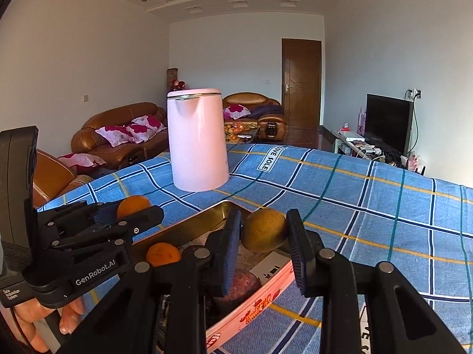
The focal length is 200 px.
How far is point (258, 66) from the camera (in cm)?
396.3
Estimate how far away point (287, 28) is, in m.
3.648
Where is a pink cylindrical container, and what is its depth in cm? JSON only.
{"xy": [194, 112], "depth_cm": 36.5}
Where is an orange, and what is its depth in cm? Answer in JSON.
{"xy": [160, 254], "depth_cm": 20.0}
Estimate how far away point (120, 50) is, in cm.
239.2
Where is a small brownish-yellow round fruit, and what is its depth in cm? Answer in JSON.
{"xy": [263, 230], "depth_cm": 10.4}
